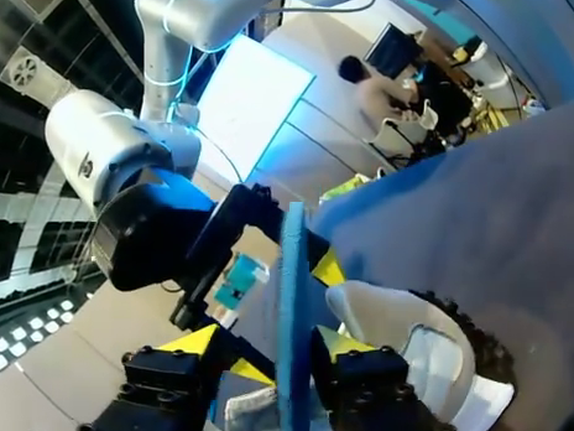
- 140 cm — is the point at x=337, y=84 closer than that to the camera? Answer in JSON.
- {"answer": false}
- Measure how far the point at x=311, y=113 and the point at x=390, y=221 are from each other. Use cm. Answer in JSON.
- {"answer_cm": 169.0}
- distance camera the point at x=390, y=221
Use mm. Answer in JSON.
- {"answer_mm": 394}
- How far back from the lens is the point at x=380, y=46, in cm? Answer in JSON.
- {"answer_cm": 186.3}
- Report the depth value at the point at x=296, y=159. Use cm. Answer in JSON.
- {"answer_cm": 210.0}
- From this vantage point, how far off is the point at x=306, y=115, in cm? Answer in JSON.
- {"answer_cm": 191.0}
